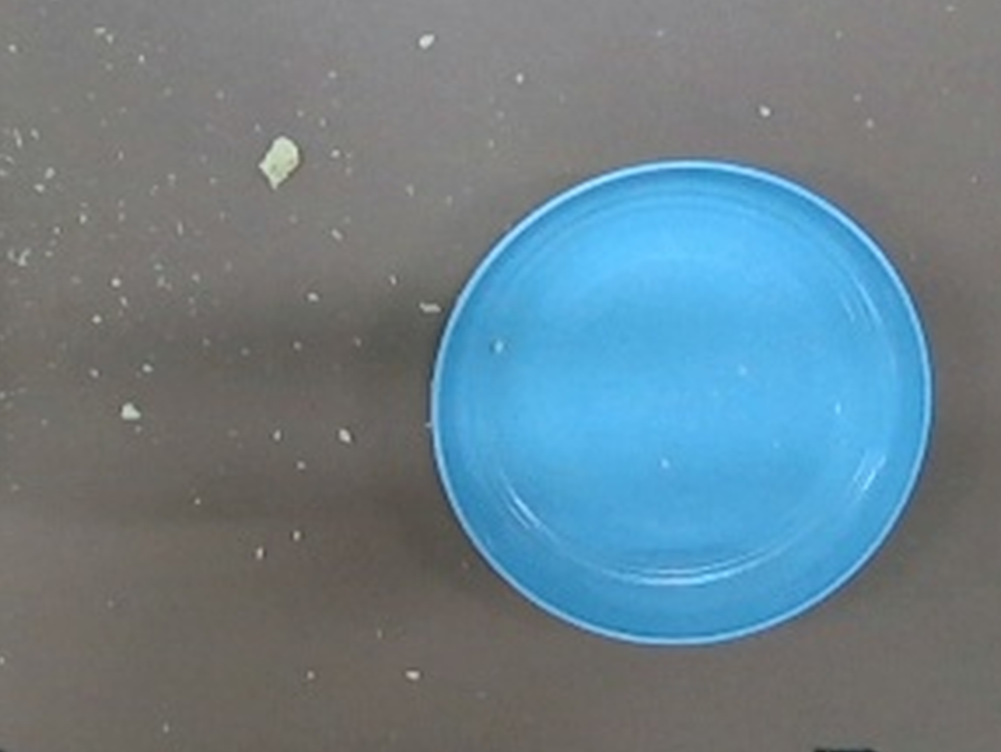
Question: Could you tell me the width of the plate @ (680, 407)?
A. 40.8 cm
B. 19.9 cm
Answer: B.

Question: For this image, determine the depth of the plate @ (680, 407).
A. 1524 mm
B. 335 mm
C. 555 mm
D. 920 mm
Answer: C.

